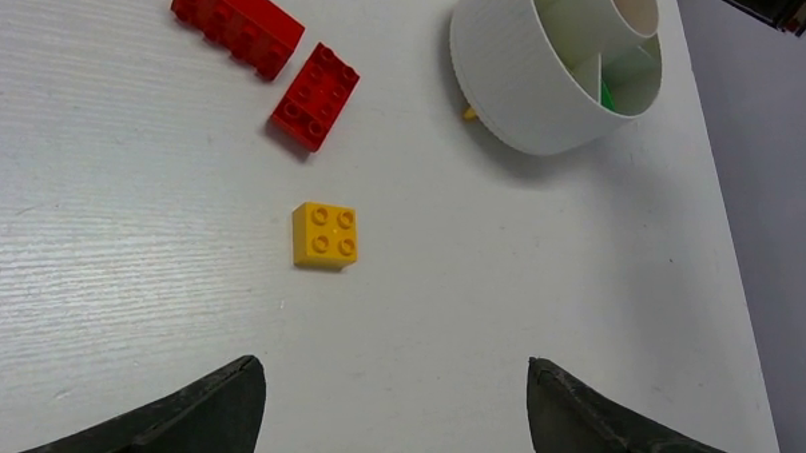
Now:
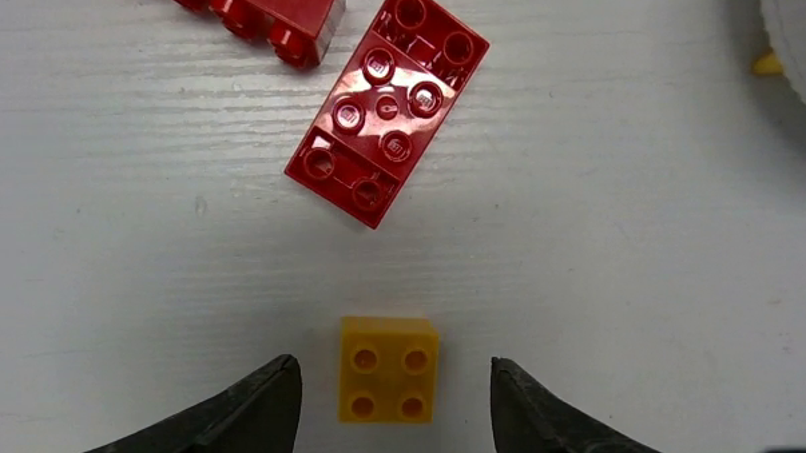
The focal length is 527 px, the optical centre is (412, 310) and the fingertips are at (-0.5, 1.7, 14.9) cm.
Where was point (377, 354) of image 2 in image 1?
[327, 210]
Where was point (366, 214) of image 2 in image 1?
[315, 138]
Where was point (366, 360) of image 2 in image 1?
[322, 214]
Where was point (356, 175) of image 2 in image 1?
[309, 119]
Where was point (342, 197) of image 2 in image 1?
[302, 130]
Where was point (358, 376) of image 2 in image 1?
[317, 225]
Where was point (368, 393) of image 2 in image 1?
[324, 234]
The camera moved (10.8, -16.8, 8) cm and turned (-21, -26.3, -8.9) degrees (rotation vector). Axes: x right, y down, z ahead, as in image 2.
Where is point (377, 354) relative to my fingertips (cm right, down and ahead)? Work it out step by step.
In image 1: (327, 210)
Lens distortion: small
Corrected for the turn = (327, 210) rotated by (21, 26.3, 8.9) degrees = (621, -23)
Shift in y = -23 - 354 = -377 px
Pixels from centre = -23 - 310 = -333 px
Depth = (focal length * move down - pixels from centre * move ahead) / shift = (527 * (-16.8) - (-333) * 8) / (-377) = (-8853.6 - (-2664)) / (-377) = -6189.6 / (-377) = 16.4 cm
Right of the camera = (x - centre x) * depth / focal length = (377 - 412) * 16.4 / 527 = -1.1 cm
Down from the camera = (y - centre y) * depth / focal length = (354 - 310) * 16.4 / 527 = 1.4 cm
Offset = (right, down, depth) - fingertips = (-1.1, 1.4, 16.4) - (-0.5, 1.7, 14.9) = (-0.6, -0.3, 1.5) cm
If I closed now, would that point be between the fingertips? maybe
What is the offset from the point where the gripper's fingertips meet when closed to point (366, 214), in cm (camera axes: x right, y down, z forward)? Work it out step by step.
In image 1: (315, 138)
Lens distortion: small
Corrected for the turn = (315, 138) rotated by (21, 26.3, 8.9) degrees = (625, -129)
Shift in y = -129 - 214 = -343 px
Pixels from centre = -129 - 310 = -439 px
Depth = (focal length * move down - pixels from centre * move ahead) / shift = (527 * (-16.8) - (-439) * 8) / (-343) = (-8853.6 - (-3512)) / (-343) = -5341.6 / (-343) = 15.6 cm
Right of the camera = (x - centre x) * depth / focal length = (366 - 412) * 15.6 / 527 = -1.4 cm
Down from the camera = (y - centre y) * depth / focal length = (214 - 310) * 15.6 / 527 = -2.8 cm
Offset = (right, down, depth) - fingertips = (-1.4, -2.8, 15.6) - (-0.5, 1.7, 14.9) = (-0.9, -4.5, 0.7) cm
If I closed now, would that point be between the fingertips? no
